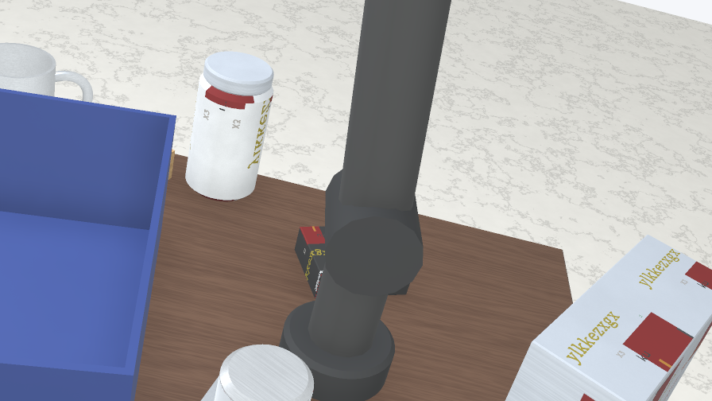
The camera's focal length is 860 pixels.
[INFO] the jar at (229,126) camera distance: 0.79 m.
[INFO] lens-to-surface at (119,100) distance: 2.72 m.
[INFO] nearer to lens (the surface at (115,290) / the surface at (45,387)): The surface at (45,387).
[INFO] range to the surface at (62,265): 0.71 m.
[INFO] the surface at (40,346) observed depth: 0.63 m.
[INFO] the surface at (410,200) camera range: 0.59 m.
[INFO] estimated depth of the surface at (162,193): 0.62 m.
